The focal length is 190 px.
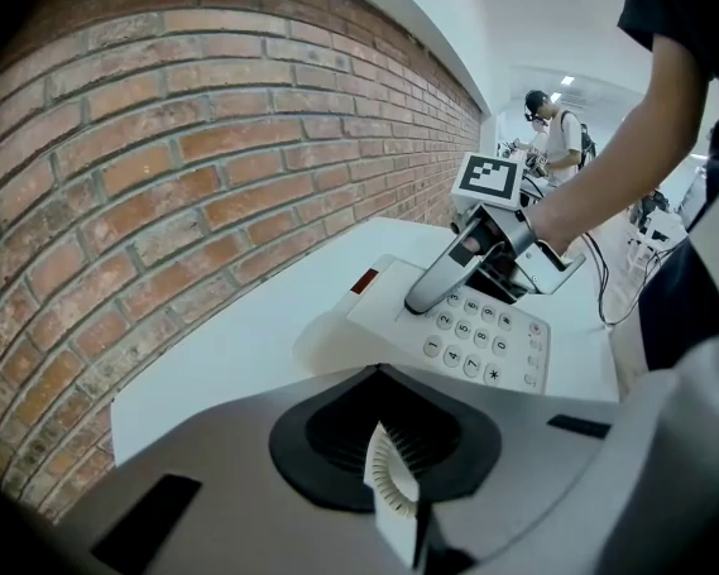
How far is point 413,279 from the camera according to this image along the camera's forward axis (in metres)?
0.193

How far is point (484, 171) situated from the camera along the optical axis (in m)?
0.146

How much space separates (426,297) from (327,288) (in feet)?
0.720

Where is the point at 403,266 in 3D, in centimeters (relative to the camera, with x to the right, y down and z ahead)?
(4.8, -2.3, 20.3)

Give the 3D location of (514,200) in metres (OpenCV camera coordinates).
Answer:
(0.138, -0.076, 0.128)

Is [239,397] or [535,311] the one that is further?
[535,311]

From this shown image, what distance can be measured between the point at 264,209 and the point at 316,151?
0.589 feet

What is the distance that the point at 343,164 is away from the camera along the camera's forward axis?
0.436 m

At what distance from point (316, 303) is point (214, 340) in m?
0.186

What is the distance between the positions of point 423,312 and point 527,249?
0.379ft

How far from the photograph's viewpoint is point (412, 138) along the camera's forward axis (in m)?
0.631

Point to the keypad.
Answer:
(485, 336)

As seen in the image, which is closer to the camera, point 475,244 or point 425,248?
point 475,244

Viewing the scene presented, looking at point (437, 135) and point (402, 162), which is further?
point (437, 135)

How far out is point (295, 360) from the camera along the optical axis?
241mm

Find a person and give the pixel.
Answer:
(554, 121)

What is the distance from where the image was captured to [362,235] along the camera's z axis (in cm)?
49.8

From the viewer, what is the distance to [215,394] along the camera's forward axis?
0.206 m

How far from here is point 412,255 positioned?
1.298ft
